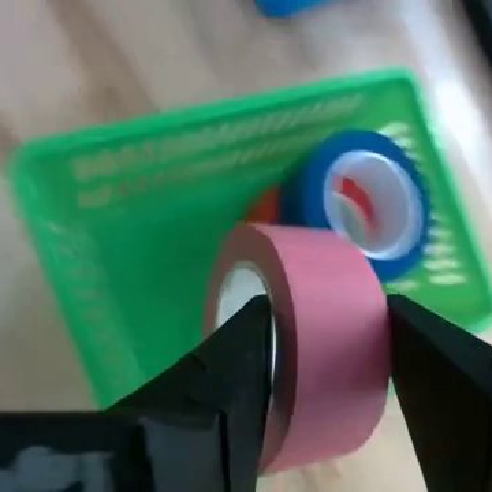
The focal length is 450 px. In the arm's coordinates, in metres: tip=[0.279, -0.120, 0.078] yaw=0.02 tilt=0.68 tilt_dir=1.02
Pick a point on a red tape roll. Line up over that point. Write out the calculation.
Red tape roll: pixel (320, 343)
Spot straight below the gripper: (339, 318)
Error right in the image ≈ -0.012 m
Error up in the image ≈ -0.006 m
Image right, in the arm's axes = (cos(yaw), sin(yaw)) = (cos(0.02), sin(0.02)) = (1.000, 0.020)
Image up, in the arm's axes = (-sin(yaw), cos(yaw)) = (-0.020, 1.000)
Move = error right × image right + error up × image up = -0.012 × (1.000, 0.020) + (-0.006) × (-0.020, 1.000) = (-0.012, -0.006) m
Target = tip + move = (0.279, -0.120) + (-0.012, -0.006) = (0.267, -0.126) m
Distance to move = √((-0.012)² + (-0.006)²) = 0.013 m
Already lined up (within 0.02 m)? 0.013 < 0.02, so yes
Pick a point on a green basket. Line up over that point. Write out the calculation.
Green basket: pixel (110, 205)
Spot straight below the gripper: (339, 318)
Error right in the image ≈ -0.054 m
Error up in the image ≈ 0.044 m
Image right, in the arm's axes = (cos(yaw), sin(yaw)) = (cos(0.02), sin(0.02)) = (1.000, 0.020)
Image up, in the arm's axes = (-sin(yaw), cos(yaw)) = (-0.020, 1.000)
Move = error right × image right + error up × image up = -0.054 × (1.000, 0.020) + 0.044 × (-0.020, 1.000) = (-0.055, 0.043) m
Target = tip + move = (0.279, -0.120) + (-0.055, 0.043) = (0.224, -0.077) m
Distance to move = √((-0.055)² + 0.043²) = 0.070 m
Already lined up (within 0.02 m)? 0.070 ≥ 0.02, so no
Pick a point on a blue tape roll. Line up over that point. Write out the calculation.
Blue tape roll: pixel (361, 198)
Spot straight below the gripper: (339, 318)
Error right in the image ≈ 0.036 m
Error up in the image ≈ 0.047 m
Image right, in the arm's axes = (cos(yaw), sin(yaw)) = (cos(0.02), sin(0.02)) = (1.000, 0.020)
Image up, in the arm's axes = (-sin(yaw), cos(yaw)) = (-0.020, 1.000)
Move = error right × image right + error up × image up = 0.036 × (1.000, 0.020) + 0.047 × (-0.020, 1.000) = (0.035, 0.048) m
Target = tip + move = (0.279, -0.120) + (0.035, 0.048) = (0.314, -0.072) m
Distance to move = √(0.035² + 0.048²) = 0.059 m
Already lined up (within 0.02 m)? 0.059 ≥ 0.02, so no
